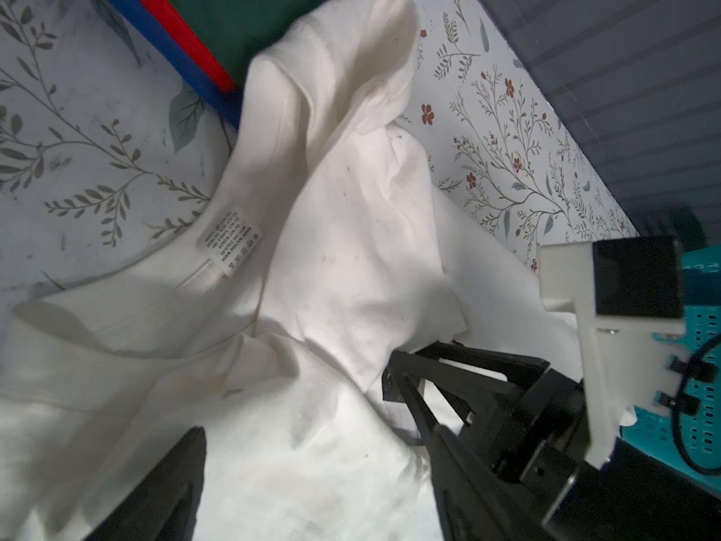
hand move to the blue-and-red t-shirt near (188,42) = Left: 0.05m / up: 0.11m / forward: 0.10m.
